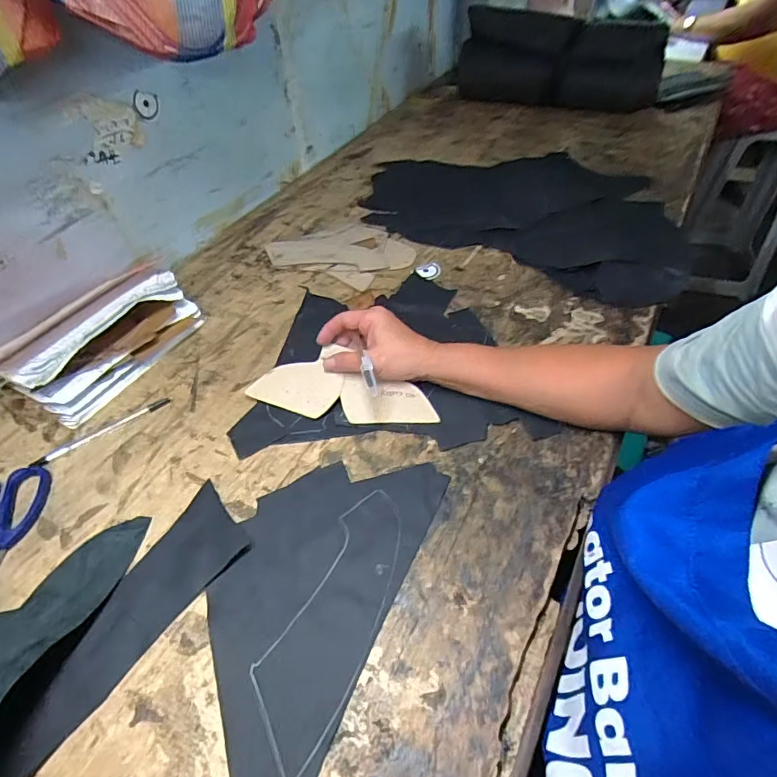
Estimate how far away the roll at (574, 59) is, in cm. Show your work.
Endpoints: (461, 50), (663, 70)
Physical size ≈ 41.2 cm
Size in pixels = √((663 − 461)² + (70 − 50)²) = 203 px
Focal length ≈ 470 px
Depth = focal length × physical size ÷ size in pixels = 470 × 41.2 ÷ 203 = 95.4 cm
